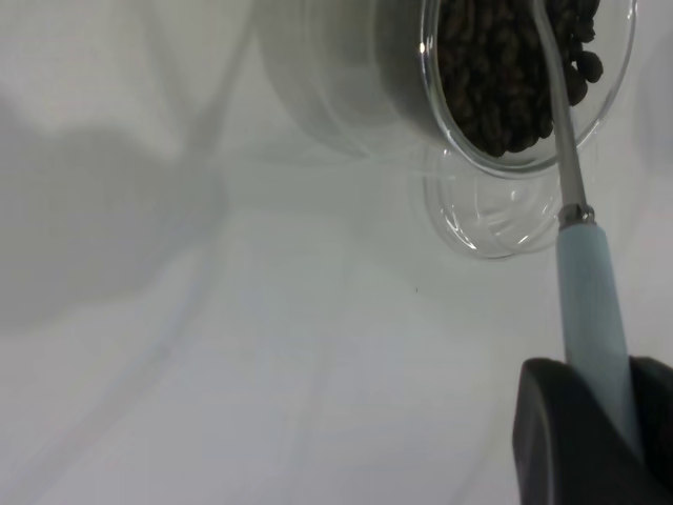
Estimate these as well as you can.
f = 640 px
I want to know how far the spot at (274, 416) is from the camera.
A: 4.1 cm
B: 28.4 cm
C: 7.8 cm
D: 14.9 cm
B: 28.4 cm
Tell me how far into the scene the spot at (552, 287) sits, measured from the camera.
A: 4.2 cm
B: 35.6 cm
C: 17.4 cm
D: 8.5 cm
B: 35.6 cm
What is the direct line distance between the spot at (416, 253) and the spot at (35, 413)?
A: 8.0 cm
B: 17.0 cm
B: 17.0 cm
